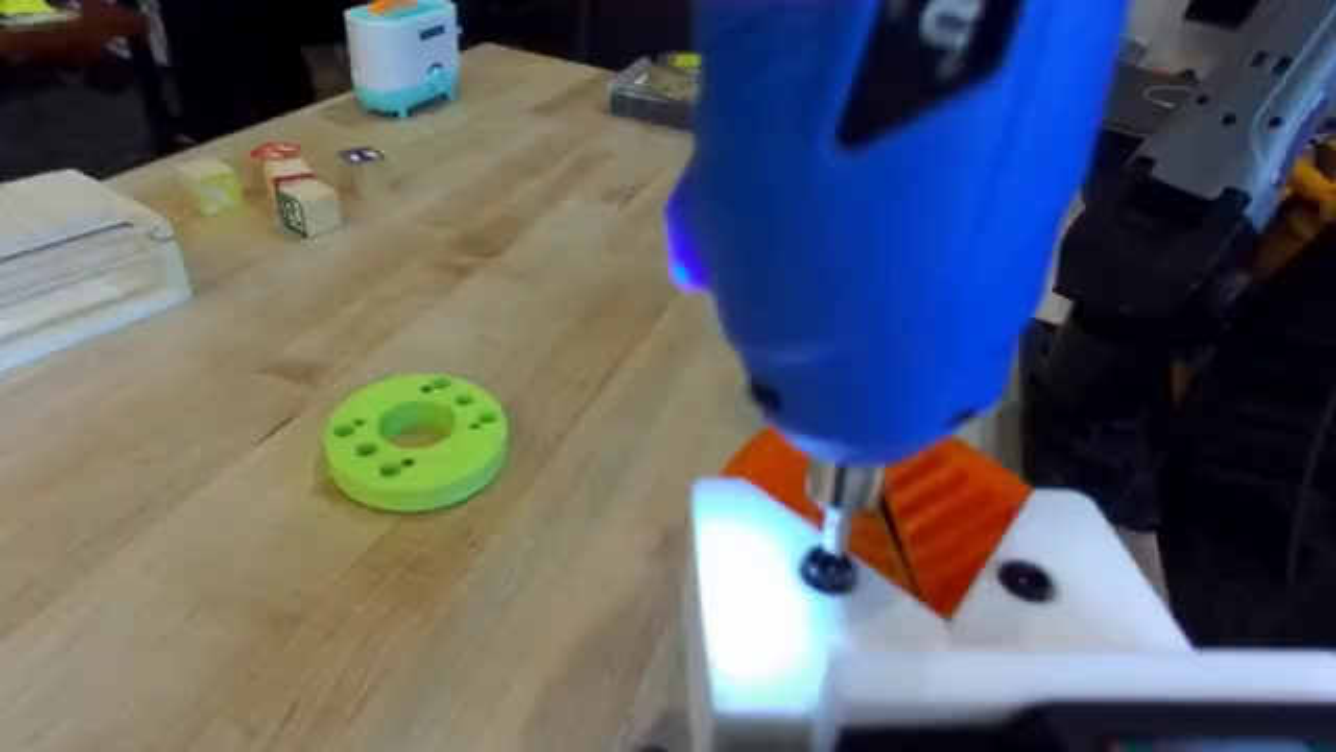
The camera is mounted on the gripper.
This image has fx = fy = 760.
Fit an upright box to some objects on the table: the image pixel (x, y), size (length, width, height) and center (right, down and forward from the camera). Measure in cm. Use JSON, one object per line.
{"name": "green plastic ring", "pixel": [424, 441], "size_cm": [8.5, 8.0, 2.1], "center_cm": [-12.6, 3.6, 38.3]}

